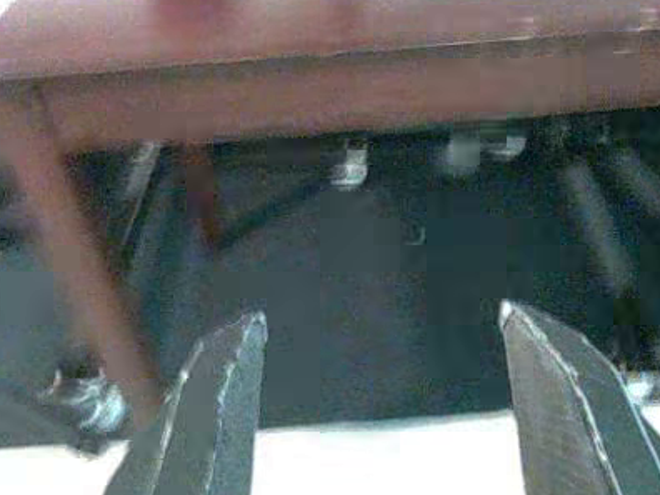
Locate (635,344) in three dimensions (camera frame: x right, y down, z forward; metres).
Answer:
(0.434, 0.137, 0.966)

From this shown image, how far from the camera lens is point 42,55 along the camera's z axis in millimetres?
516

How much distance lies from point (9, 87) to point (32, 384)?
694 millimetres

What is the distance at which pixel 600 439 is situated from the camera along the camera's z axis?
0.256ft

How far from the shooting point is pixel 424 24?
51.2 centimetres

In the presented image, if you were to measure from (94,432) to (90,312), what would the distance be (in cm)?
41.7

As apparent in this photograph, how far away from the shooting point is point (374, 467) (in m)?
0.938

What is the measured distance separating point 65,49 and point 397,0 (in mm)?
265

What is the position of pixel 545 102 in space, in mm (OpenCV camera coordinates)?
(165, -111, 519)

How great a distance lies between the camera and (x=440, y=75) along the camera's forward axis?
1.633 feet

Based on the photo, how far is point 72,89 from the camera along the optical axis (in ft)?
1.625

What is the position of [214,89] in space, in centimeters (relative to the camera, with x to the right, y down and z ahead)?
(-8.5, -11.7, 50.0)

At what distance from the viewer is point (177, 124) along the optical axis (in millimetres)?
518

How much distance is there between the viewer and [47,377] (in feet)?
3.442

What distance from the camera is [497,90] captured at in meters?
0.509

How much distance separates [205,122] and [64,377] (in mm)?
600
